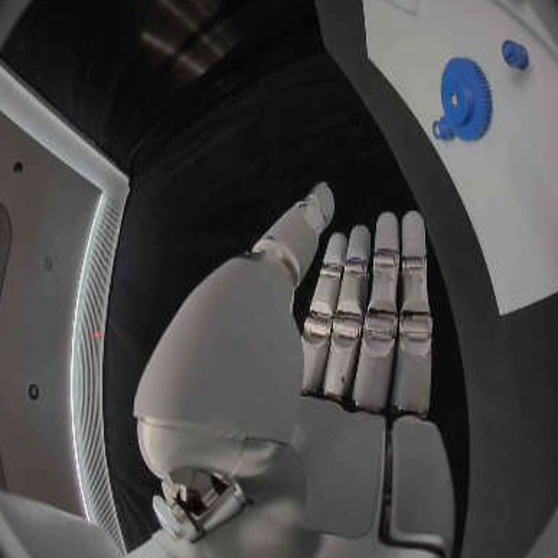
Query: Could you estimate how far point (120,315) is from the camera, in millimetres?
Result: about 1133mm
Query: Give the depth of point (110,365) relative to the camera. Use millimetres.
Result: about 1125mm
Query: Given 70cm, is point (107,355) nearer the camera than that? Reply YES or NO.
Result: NO
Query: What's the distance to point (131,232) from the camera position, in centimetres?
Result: about 121.4cm
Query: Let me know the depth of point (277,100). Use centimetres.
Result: about 86.6cm
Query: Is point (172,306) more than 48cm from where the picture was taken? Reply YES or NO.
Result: YES
